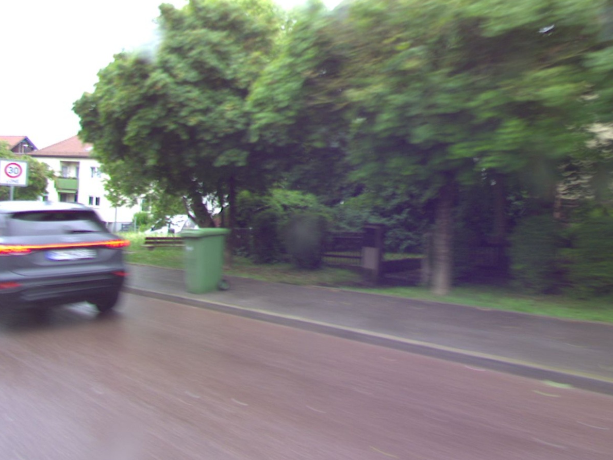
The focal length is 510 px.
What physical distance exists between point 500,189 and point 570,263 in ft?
13.1

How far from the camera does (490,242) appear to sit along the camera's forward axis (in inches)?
450

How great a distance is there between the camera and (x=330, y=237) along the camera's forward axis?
1404cm

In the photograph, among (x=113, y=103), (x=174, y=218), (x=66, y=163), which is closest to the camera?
(x=113, y=103)

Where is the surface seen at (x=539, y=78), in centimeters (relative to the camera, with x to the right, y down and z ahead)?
(273, -173, 576)

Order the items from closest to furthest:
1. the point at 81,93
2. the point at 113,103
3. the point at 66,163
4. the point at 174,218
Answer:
the point at 113,103, the point at 81,93, the point at 174,218, the point at 66,163

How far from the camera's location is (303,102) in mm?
8367

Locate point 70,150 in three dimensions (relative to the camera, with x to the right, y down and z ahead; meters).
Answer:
(-24.58, -8.16, 56.18)

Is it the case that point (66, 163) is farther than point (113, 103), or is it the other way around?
point (66, 163)

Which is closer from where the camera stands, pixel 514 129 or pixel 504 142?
pixel 514 129

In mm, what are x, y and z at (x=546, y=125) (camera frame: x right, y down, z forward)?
(3045, -1282, 6230)

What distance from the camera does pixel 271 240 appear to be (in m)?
15.4

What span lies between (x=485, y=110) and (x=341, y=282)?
20.2ft

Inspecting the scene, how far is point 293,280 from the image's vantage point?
38.7 feet

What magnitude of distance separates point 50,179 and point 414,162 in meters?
26.8

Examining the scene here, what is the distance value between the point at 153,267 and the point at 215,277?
203 centimetres

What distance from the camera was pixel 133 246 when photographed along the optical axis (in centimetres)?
655

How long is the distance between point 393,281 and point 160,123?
6.80 m

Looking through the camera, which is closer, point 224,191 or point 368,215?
point 224,191

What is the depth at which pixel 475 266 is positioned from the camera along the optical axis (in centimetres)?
1032

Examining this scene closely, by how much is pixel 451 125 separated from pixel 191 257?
4726mm

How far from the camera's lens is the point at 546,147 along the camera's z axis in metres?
6.24

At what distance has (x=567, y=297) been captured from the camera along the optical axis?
8446 millimetres
